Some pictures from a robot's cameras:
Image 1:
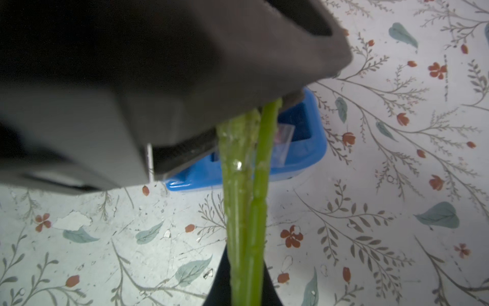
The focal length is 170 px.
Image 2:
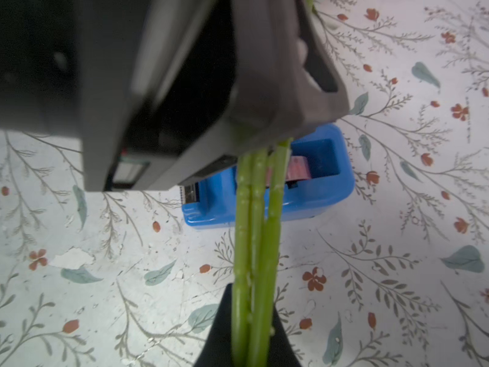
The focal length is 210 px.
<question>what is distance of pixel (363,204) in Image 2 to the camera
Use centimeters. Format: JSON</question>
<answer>{"answer_cm": 17}</answer>
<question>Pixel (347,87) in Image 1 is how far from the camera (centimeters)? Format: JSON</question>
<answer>{"answer_cm": 16}</answer>
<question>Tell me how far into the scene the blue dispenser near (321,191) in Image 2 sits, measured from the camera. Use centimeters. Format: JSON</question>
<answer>{"answer_cm": 12}</answer>
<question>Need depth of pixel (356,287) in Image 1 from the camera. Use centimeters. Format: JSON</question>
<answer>{"answer_cm": 13}</answer>
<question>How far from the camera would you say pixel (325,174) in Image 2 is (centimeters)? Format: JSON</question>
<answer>{"answer_cm": 14}</answer>
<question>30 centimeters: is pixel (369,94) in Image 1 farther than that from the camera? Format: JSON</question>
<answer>{"answer": false}</answer>
